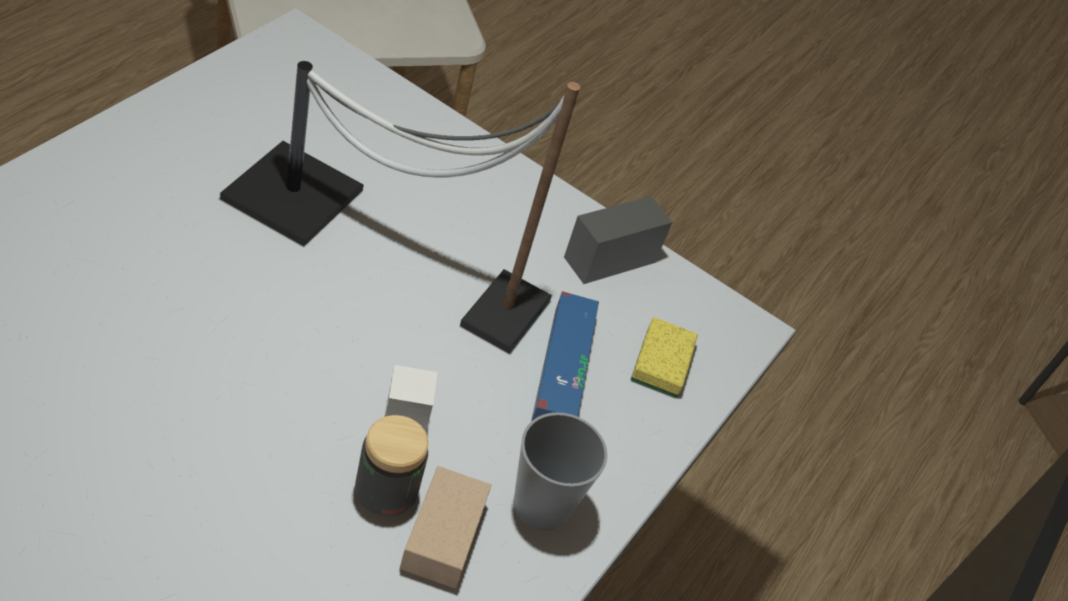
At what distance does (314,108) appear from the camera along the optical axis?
1.65 metres

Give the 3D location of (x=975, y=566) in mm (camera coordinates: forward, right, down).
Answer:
(1505, 547, 329)

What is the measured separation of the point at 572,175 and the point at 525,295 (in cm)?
127.5

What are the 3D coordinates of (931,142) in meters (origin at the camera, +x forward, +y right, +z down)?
(3.105, 1.016, -0.404)

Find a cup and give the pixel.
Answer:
(561,461)

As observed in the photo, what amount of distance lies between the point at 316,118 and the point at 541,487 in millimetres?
675

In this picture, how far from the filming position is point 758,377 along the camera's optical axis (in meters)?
1.49

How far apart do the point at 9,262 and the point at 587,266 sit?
0.67 m

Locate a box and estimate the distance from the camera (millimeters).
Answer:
(566,356), 1398 millimeters

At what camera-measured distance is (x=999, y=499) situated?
7.729ft

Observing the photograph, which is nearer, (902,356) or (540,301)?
(540,301)

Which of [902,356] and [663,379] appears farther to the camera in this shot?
[902,356]

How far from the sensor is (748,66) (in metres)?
3.16

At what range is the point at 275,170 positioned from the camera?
1529mm

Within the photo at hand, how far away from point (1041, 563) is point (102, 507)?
3.109ft

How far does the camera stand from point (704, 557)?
212.3cm

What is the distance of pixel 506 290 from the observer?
4.845ft

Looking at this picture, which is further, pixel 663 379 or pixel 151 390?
pixel 663 379

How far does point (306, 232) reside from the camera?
1.47 meters
